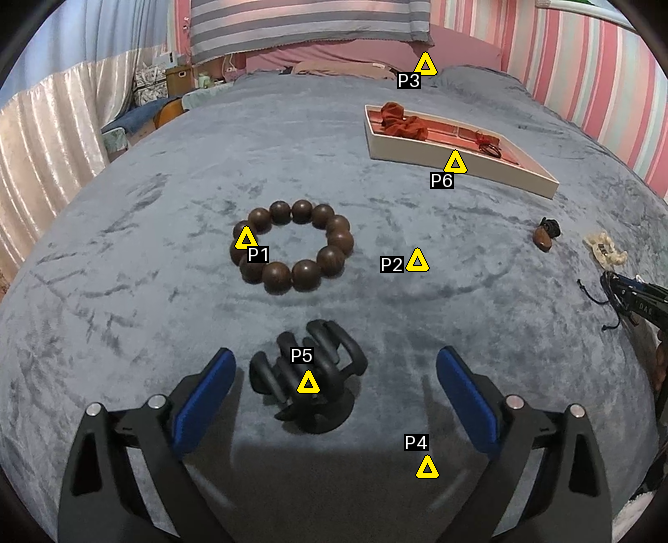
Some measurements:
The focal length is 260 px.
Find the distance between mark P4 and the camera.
I'd estimate 9.6 centimeters.
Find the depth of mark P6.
It's 30.0 centimeters away.
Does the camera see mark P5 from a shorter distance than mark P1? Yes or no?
yes
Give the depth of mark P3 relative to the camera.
132.8 centimeters, roughly.
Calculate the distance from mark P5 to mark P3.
approx 211.8 centimeters
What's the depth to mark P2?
It's 19.2 centimeters away.
